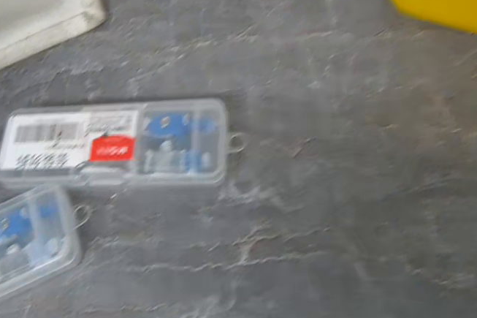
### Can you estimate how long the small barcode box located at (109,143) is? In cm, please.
~12.6 centimeters

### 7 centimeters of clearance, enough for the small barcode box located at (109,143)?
yes

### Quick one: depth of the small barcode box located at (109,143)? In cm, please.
~26.0 centimeters

